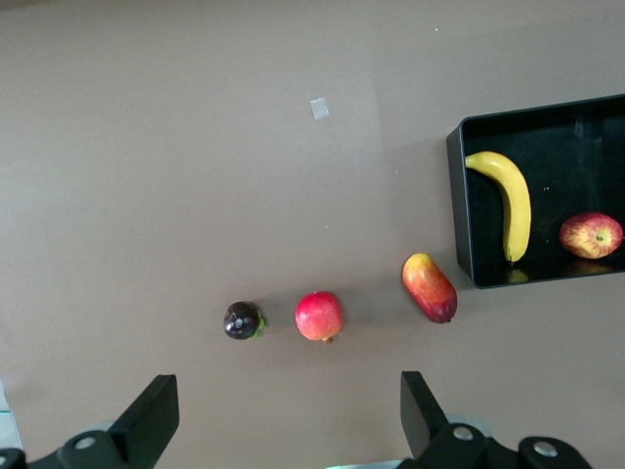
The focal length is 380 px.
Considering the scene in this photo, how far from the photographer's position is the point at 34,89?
62.9 centimetres

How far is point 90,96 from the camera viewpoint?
2.051ft

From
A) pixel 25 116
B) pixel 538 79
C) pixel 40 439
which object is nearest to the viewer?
pixel 538 79

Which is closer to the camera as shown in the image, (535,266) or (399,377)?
(535,266)

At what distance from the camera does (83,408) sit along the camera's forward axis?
71.5cm

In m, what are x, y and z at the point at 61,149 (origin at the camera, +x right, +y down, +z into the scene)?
(-0.435, -0.152, 0.642)

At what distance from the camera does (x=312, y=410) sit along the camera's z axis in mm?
687

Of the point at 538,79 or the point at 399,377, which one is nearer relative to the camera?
the point at 538,79

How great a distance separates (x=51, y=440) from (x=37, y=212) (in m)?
0.443

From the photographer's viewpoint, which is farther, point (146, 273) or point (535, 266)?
point (146, 273)

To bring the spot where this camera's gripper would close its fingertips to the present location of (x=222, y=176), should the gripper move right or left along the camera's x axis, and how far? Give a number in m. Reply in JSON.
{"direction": "left", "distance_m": 0.146}

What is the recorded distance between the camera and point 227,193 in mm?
636

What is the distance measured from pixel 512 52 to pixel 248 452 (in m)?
0.825

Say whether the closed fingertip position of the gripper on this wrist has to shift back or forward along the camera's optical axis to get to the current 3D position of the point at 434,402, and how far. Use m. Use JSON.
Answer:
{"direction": "back", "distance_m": 0.040}

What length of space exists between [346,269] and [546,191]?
0.350 meters

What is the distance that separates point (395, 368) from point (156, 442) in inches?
23.29

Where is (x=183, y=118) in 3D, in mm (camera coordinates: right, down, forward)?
(-218, -198, 621)

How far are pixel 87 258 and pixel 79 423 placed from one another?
32.7 cm

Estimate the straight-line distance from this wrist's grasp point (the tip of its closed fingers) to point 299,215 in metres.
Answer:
0.482

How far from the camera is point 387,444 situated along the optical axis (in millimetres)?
689

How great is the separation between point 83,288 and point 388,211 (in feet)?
1.829

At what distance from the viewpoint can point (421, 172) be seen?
0.615 m

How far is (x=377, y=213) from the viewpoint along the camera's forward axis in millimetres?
628

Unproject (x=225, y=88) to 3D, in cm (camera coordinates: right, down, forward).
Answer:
(-14.7, -24.4, 61.1)

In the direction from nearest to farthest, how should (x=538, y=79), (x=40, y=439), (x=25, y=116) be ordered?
(x=538, y=79)
(x=25, y=116)
(x=40, y=439)

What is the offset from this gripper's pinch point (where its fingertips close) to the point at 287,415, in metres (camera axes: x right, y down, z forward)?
(-0.041, 0.262, 0.527)

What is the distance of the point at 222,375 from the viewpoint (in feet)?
2.254
